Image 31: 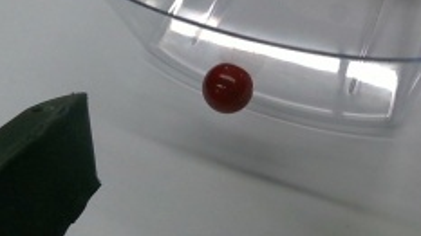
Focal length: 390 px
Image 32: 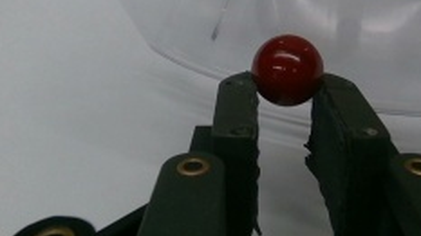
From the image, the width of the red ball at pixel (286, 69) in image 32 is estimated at 1.7 cm.
